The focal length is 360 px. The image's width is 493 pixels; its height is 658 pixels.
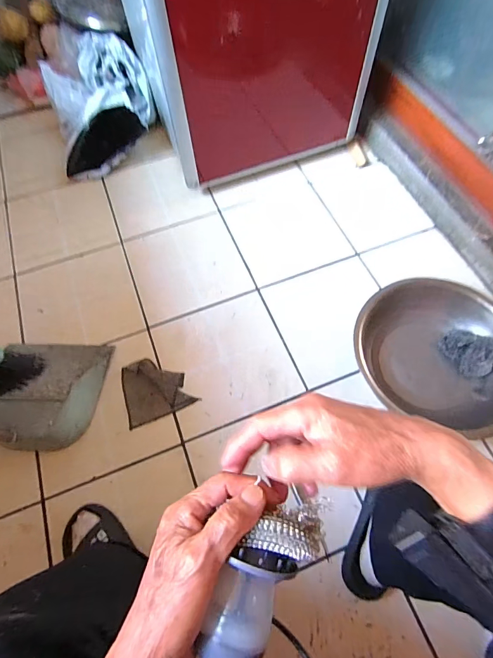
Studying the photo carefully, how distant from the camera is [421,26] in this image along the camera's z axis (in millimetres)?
1048

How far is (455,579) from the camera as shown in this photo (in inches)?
9.83

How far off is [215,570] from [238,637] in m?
0.051

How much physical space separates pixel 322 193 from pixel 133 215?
0.569m

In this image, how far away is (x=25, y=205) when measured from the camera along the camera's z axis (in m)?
1.091

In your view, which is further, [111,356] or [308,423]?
[111,356]

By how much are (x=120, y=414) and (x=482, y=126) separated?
4.449 feet

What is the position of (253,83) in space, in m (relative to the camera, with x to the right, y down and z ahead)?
(0.026, -0.874, 1.273)

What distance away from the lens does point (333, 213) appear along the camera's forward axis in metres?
1.049

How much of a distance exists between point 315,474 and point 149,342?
703 mm

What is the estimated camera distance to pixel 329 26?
1139mm

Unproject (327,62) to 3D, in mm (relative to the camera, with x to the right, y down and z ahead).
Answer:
(269, -887, 1190)

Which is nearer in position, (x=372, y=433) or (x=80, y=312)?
(x=372, y=433)

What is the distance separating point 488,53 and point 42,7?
4.617 feet

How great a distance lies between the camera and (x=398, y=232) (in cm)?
101.6

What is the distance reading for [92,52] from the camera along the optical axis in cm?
112.6

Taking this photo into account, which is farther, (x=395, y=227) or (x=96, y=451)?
(x=395, y=227)

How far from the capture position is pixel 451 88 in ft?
3.623

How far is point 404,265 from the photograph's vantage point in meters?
0.980

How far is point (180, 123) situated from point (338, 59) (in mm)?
671

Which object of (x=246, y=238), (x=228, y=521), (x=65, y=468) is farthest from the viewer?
(x=246, y=238)

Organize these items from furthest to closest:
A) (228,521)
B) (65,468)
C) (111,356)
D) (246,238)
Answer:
(246,238) > (111,356) > (65,468) > (228,521)

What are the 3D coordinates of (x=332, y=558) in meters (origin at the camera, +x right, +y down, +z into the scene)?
(0.162, 0.433, 0.675)
